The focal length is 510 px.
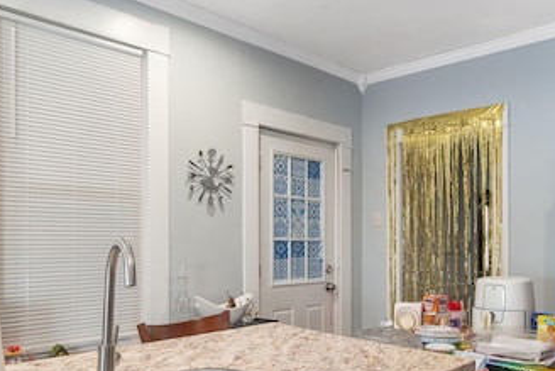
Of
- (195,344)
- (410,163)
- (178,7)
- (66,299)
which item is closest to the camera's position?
(195,344)

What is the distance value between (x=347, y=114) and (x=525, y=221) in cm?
172

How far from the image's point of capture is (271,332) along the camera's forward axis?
183 centimetres

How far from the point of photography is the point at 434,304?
2.53 metres

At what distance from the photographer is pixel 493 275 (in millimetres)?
3380

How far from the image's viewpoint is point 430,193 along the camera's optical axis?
3.84 meters

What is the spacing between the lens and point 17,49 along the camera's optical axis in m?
2.80

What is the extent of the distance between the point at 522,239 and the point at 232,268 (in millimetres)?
1960

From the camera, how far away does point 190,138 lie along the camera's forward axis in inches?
131

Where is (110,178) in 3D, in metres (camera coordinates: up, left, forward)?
(0.02, 0.90, 3.03)

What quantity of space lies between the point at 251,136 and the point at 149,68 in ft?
2.51

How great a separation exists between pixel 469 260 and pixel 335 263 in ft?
3.53

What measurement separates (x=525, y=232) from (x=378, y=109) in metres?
1.65

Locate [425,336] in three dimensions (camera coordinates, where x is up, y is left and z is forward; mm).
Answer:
(-700, -690, 2254)

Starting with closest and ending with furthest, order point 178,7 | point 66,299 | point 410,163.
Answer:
point 66,299 → point 178,7 → point 410,163

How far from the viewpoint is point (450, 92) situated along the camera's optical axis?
383 cm

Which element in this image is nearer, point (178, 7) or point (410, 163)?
point (178, 7)

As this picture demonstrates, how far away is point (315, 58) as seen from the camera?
13.3 ft

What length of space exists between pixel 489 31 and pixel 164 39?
2078 millimetres

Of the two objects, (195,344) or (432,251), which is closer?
(195,344)

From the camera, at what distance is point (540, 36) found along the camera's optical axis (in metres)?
3.32

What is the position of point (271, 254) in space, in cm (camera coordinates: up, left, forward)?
(-50, 3, 368)

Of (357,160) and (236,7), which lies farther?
(357,160)
